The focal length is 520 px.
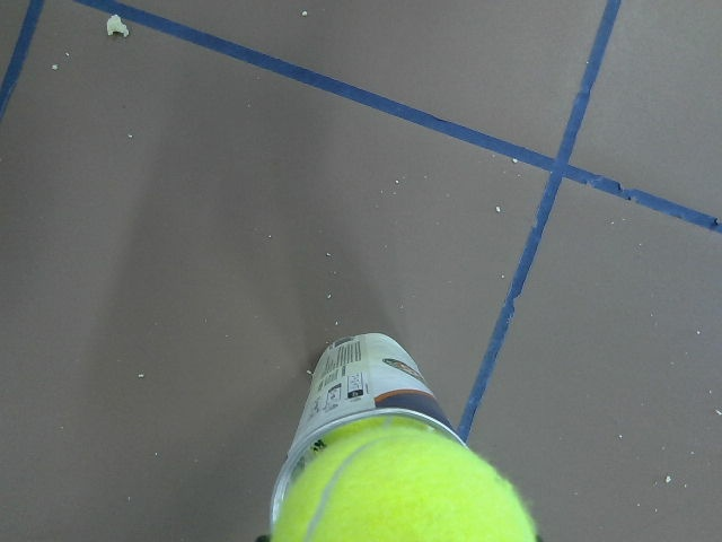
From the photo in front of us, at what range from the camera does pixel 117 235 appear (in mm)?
388

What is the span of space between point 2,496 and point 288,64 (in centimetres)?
38.6

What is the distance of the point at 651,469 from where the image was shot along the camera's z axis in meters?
0.402

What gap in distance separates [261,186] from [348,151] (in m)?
0.069

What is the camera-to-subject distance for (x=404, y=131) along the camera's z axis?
1.279ft

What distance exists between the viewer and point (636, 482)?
0.402 metres

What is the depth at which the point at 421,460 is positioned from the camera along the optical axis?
170 millimetres

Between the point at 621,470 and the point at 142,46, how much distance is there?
480mm

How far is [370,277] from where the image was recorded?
393 mm

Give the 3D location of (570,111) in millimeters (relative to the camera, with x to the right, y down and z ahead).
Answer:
(156, -122, 392)

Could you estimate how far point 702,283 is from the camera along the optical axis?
1.309 ft

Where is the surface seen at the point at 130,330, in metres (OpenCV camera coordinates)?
(-0.172, 0.042, 0.390)

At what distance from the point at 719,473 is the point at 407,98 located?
0.375 metres

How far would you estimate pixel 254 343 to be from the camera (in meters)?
0.392

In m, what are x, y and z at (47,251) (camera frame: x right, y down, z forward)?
(-0.232, -0.017, 0.387)

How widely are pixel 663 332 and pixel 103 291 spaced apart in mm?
423

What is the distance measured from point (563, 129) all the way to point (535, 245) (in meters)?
0.089

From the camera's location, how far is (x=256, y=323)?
1.285 feet
